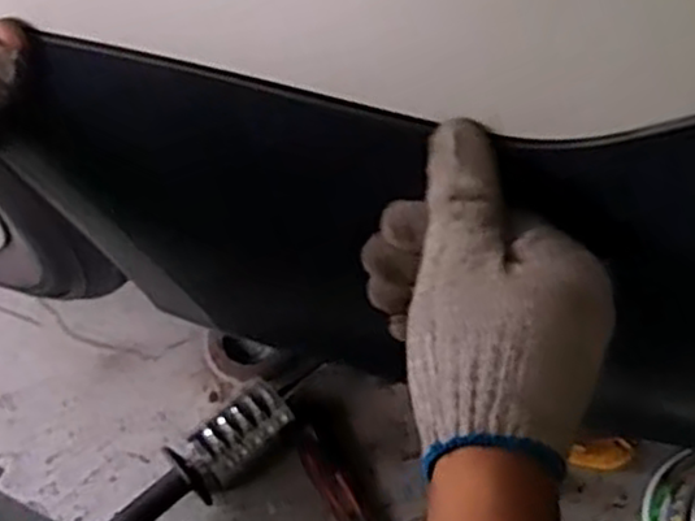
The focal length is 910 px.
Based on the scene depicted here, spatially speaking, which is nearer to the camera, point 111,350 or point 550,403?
point 550,403

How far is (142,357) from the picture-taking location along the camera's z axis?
98.8cm

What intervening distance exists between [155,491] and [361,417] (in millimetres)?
228

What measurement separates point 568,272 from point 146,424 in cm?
70.3

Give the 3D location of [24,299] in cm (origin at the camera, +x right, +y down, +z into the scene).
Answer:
(-35.0, 4.5, 100.1)

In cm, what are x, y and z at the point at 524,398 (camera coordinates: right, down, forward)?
(6.7, 5.2, 33.5)

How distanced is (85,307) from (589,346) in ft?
2.486

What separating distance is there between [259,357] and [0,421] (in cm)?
27.8

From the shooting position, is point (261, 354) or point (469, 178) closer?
point (469, 178)

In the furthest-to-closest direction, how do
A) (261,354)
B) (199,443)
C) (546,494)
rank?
(261,354) → (199,443) → (546,494)

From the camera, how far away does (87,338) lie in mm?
997

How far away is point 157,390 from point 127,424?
1.85 inches

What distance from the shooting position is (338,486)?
2.972 ft

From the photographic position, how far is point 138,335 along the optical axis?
39.23 inches

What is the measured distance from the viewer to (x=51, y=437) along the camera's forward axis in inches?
37.75

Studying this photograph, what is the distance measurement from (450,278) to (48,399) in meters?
0.732

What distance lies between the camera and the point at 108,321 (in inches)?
39.49

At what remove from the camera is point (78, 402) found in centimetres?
97.3

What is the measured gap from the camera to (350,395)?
3.199 ft

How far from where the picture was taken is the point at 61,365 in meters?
0.987

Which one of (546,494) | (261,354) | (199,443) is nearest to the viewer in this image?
(546,494)

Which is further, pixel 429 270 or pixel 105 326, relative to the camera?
pixel 105 326

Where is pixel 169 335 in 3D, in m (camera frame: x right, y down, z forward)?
(-0.194, 0.084, 0.996)
